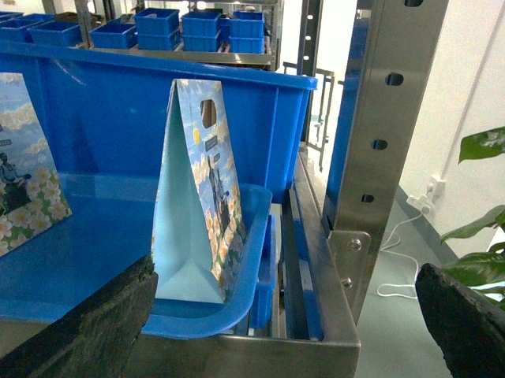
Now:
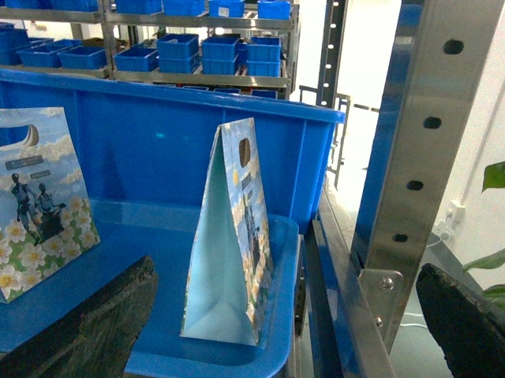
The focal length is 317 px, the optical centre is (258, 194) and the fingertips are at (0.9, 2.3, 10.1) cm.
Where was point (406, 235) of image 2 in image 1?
[372, 196]
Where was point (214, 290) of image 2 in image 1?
[180, 252]
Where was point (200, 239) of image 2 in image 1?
[163, 200]
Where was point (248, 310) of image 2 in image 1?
[214, 269]
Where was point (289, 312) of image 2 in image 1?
[254, 268]
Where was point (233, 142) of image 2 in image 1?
[193, 100]
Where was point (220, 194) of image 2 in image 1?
[180, 152]
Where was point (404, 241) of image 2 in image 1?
[370, 201]
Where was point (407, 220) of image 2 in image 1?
[373, 180]
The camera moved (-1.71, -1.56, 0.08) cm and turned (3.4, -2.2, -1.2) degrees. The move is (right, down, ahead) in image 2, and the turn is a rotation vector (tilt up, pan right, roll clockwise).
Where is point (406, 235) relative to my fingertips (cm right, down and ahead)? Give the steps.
In image 1: (372, 196)
Lens distortion: small
With the camera's turn undone = (372, 196) rotated by (-3.4, 2.2, 1.2) degrees = (386, 218)
Disparity in x = 386 - 406 = -20 px
Pixels from centre = 386 - 258 = 128 px
Depth = (focal length * move right - pixels from centre * move ahead) / disparity = (317 * (-1.71) - 128 * 0.08) / (-20) = (-542.07 - 10.24) / (-20) = -552.31 / (-20) = 27.6 cm
Right of the camera = (x - centre x) * depth / focal length = (406 - 258) * 27.6 / 317 = 12.9 cm
Down from the camera = (y - centre y) * depth / focal length = (235 - 194) * 27.6 / 317 = 3.6 cm
Offset = (right, down, depth) - fingertips = (12.9, 3.6, 27.6) - (0.9, 2.3, 10.1) = (12.0, 1.3, 17.5) cm
Is that point where the fingertips would close? no
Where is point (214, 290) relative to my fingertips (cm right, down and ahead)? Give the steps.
In image 1: (180, 252)
Lens distortion: small
With the camera's turn undone = (180, 252) rotated by (-3.4, 2.2, 1.2) degrees = (191, 270)
Disparity in x = 191 - 214 = -23 px
Pixels from centre = 191 - 258 = -67 px
Depth = (focal length * move right - pixels from centre * move ahead) / disparity = (317 * (-1.71) - (-67) * 0.08) / (-23) = (-542.07 - (-5.36)) / (-23) = -536.71 / (-23) = 23.3 cm
Right of the camera = (x - centre x) * depth / focal length = (214 - 258) * 23.3 / 317 = -3.2 cm
Down from the camera = (y - centre y) * depth / focal length = (290 - 194) * 23.3 / 317 = 7.1 cm
Offset = (right, down, depth) - fingertips = (-3.2, 7.1, 23.3) - (0.9, 2.3, 10.1) = (-4.1, 4.8, 13.2) cm
Is that point where the fingertips would close? no
